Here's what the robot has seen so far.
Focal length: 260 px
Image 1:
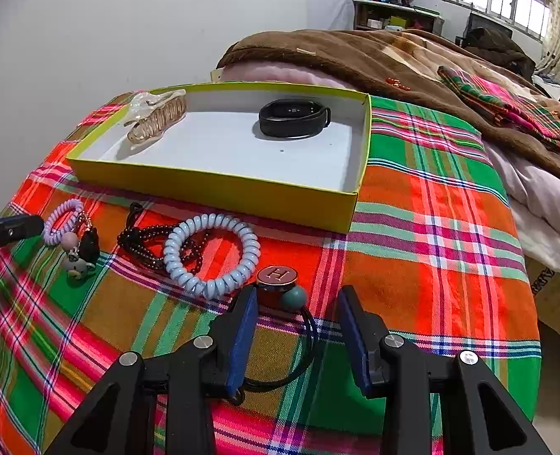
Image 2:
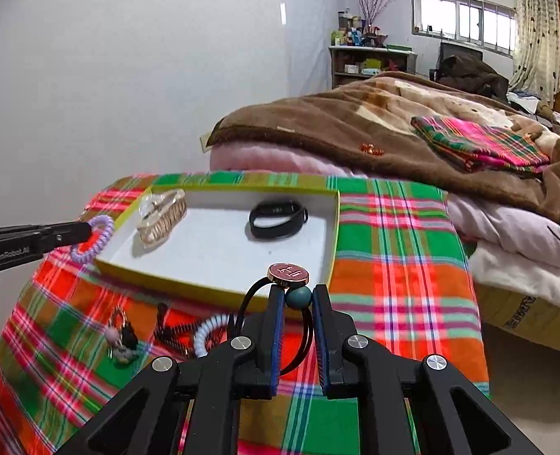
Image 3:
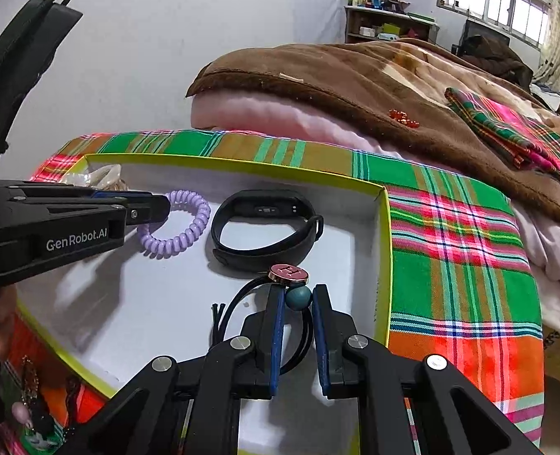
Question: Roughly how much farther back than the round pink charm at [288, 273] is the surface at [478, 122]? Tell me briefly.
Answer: About 9.4 inches.

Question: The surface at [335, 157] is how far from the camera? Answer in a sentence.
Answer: It's roughly 8.4 inches from the lens.

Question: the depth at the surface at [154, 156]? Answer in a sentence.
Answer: The camera is 7.2 inches from the surface at [154, 156].

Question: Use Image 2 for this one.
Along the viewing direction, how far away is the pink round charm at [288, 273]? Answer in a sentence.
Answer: The depth is 4.8 inches.

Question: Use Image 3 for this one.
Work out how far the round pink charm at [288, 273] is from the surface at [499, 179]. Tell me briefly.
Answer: Estimated: 12.9 inches.

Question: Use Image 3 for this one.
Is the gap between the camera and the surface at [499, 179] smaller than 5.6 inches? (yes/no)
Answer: No

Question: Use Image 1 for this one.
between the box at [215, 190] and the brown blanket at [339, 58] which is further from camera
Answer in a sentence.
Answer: It's the brown blanket.

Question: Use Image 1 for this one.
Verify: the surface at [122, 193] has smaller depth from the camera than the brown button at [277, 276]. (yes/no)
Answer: No

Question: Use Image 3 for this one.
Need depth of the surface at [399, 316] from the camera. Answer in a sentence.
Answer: It's roughly 4.8 inches from the lens.

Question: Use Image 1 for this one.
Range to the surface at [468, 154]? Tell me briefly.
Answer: Estimated at 8.1 inches.

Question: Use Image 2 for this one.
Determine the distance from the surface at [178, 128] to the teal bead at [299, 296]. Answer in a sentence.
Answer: I get 47.1 inches.

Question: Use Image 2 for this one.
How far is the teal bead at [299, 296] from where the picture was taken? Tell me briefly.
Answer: Close to 4.4 inches.

